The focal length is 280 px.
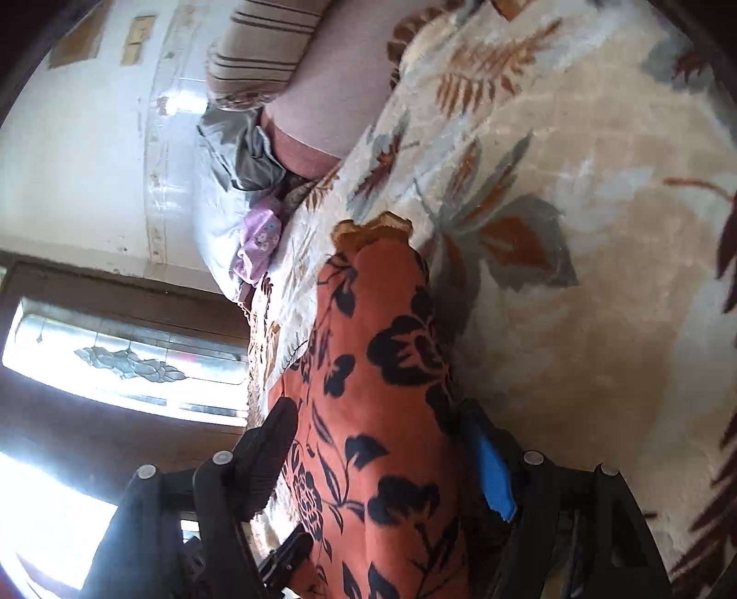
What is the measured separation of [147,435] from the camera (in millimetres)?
756

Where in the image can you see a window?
(115, 360)

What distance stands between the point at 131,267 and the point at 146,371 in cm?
49.9

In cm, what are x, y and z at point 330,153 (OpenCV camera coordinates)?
(-7.9, -31.5, 45.5)

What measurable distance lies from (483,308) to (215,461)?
0.481 feet

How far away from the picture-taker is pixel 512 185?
0.467 ft

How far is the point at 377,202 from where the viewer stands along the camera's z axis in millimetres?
282

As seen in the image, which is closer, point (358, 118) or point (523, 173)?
point (523, 173)

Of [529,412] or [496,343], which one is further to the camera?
[496,343]

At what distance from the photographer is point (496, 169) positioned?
15.1 cm

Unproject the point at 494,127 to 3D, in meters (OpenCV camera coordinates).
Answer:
(0.084, -0.137, 0.149)

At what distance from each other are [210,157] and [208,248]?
0.324 meters

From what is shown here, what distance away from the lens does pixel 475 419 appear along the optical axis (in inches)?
3.81

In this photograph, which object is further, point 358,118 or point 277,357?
point 277,357

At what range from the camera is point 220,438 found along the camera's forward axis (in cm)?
92.1

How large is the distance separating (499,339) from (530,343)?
0.020m

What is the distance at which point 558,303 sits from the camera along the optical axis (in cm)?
11.2

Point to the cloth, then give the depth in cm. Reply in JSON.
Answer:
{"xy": [382, 414], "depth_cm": 10.1}

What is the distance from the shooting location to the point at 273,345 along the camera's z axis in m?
0.557
